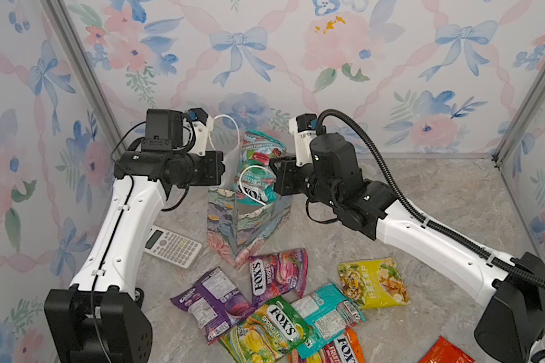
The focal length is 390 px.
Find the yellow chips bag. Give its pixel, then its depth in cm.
(376, 283), 94.1 cm
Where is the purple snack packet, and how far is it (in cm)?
(215, 302), 89.1 cm
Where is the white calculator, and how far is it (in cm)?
(165, 245), 100.8 cm
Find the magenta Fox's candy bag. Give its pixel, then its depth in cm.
(280, 273), 92.7 cm
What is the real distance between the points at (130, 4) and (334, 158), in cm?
66.1
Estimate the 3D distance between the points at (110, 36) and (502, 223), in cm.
113.0
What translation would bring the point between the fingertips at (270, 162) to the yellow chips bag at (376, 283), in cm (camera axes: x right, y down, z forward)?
24.5, 27.7, 14.5
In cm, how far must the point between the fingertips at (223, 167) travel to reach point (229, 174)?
3.9
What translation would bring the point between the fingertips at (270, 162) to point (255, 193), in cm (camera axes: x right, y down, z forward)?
-3.2, 6.4, 2.4
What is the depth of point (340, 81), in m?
1.069
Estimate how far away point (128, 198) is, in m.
0.535
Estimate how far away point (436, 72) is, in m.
1.053
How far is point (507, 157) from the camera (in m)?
1.238
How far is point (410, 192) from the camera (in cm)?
115.0
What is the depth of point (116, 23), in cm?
93.9
